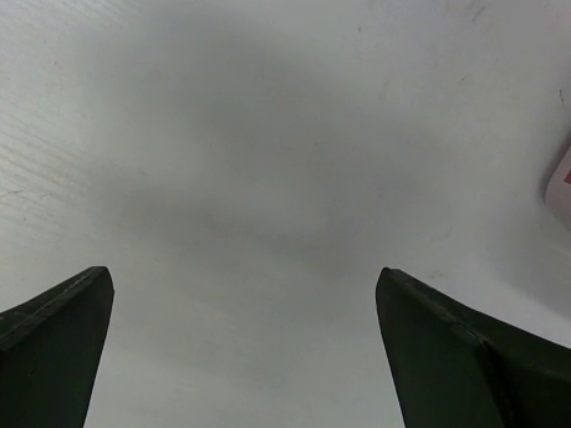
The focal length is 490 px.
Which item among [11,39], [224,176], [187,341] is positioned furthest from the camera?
[187,341]

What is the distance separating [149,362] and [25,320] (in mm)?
143

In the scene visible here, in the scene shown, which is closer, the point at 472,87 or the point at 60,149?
the point at 60,149

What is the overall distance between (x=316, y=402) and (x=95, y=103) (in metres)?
0.189

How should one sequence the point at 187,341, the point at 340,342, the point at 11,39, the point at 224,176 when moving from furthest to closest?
the point at 340,342, the point at 187,341, the point at 224,176, the point at 11,39

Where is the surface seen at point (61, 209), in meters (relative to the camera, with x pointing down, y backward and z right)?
(-0.002, -0.193, -0.092)

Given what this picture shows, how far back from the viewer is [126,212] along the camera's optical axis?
201 millimetres

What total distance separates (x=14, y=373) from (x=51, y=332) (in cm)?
1.6

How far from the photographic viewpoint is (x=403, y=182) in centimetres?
23.3

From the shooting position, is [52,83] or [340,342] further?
[340,342]

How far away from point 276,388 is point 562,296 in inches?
6.62

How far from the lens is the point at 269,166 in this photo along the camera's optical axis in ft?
0.696

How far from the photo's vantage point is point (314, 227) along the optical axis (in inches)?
9.00

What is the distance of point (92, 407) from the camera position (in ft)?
0.752

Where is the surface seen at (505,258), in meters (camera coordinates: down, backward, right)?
(0.023, -0.265, 0.114)

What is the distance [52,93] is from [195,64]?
0.056 meters

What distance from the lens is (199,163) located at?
20.3cm

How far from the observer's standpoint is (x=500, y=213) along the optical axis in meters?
0.255

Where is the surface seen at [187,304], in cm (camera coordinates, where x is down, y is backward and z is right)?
(4.2, -22.4, -4.6)

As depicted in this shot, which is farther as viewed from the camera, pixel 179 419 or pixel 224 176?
pixel 179 419

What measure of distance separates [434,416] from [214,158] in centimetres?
13.3

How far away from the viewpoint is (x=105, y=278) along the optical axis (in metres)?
0.139

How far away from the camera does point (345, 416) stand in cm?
27.5
